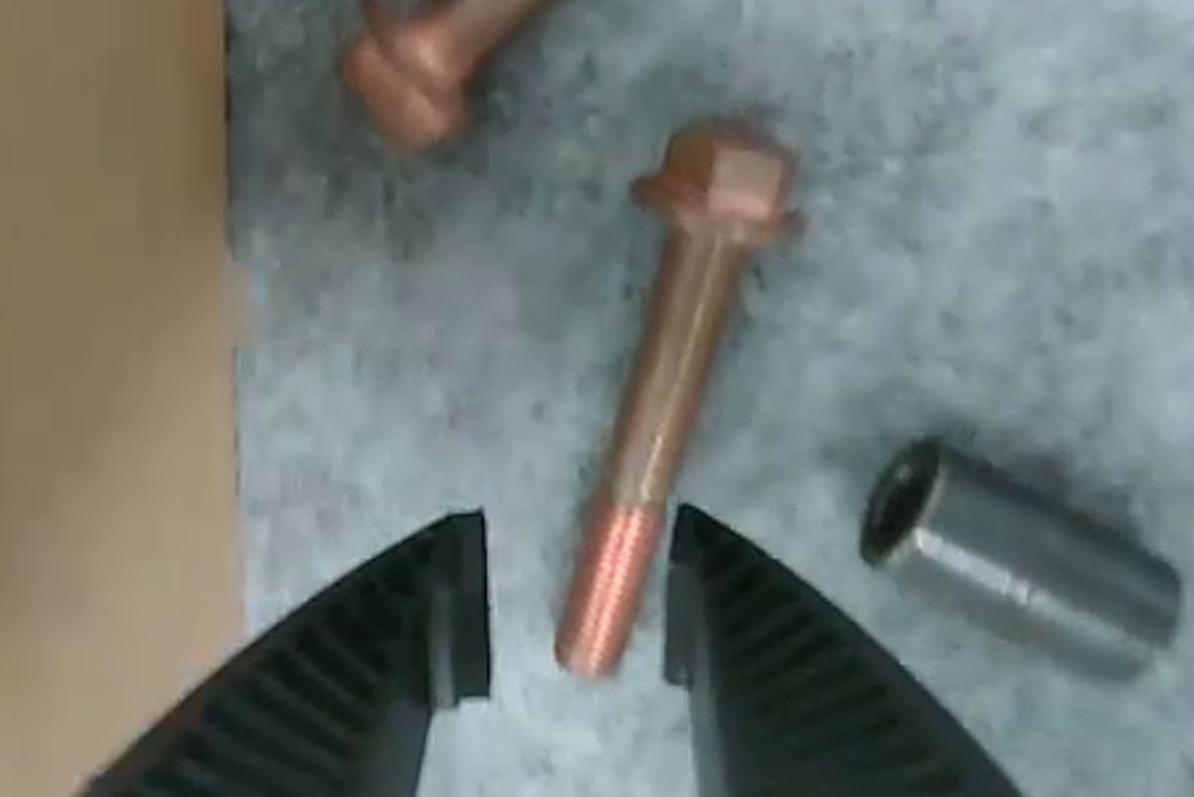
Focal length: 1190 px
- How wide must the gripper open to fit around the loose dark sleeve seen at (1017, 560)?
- 1.7 centimeters
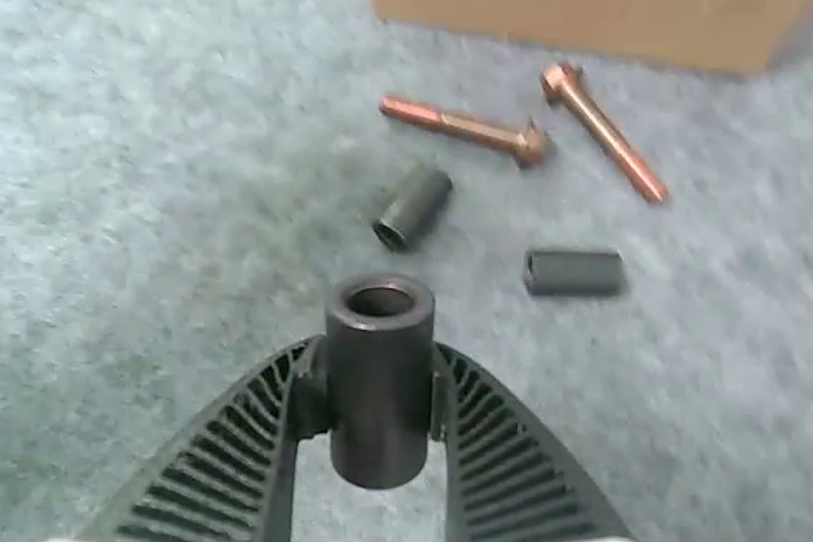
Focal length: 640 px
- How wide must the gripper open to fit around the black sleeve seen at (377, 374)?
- 1.9 centimeters
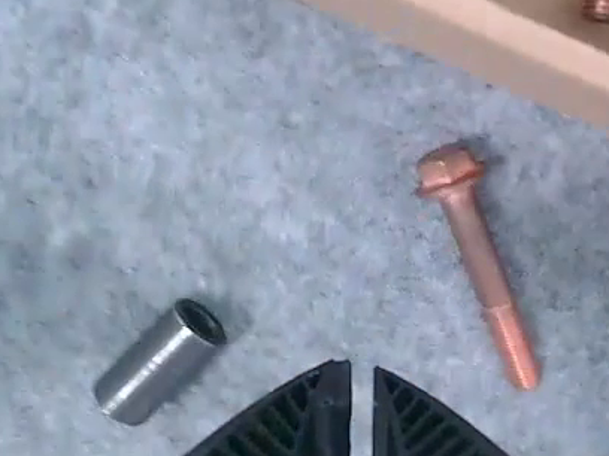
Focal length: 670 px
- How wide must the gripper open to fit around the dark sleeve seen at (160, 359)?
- 1.7 centimeters
